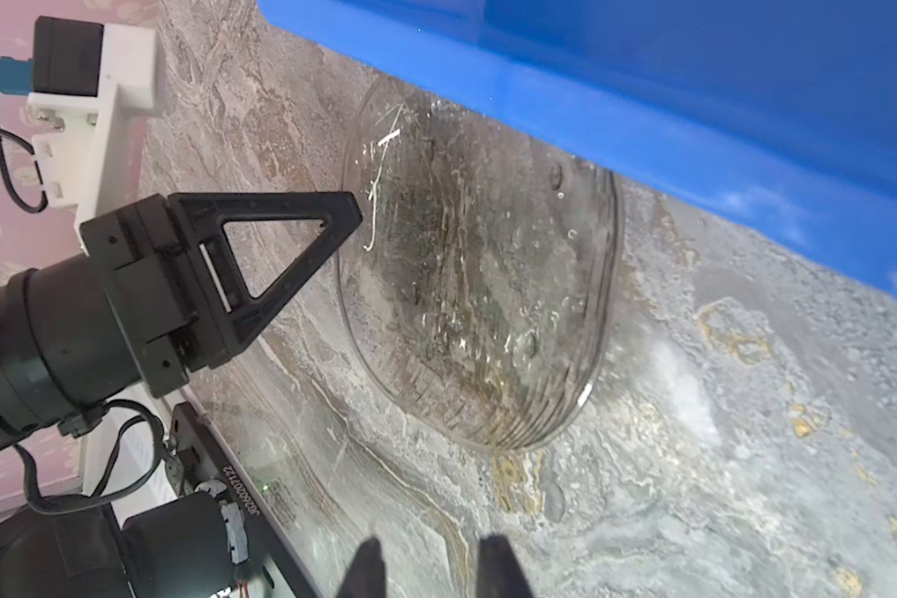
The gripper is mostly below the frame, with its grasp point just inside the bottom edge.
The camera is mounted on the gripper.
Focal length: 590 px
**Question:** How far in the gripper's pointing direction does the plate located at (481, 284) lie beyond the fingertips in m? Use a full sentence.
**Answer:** In the gripper's forward direction, the gap from the tips to the plate located at (481, 284) measures 0.155 m.

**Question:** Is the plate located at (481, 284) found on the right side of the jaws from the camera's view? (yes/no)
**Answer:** Yes

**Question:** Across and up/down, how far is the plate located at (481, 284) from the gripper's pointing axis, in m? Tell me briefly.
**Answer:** Shift 0.023 m right and 0.042 m down.

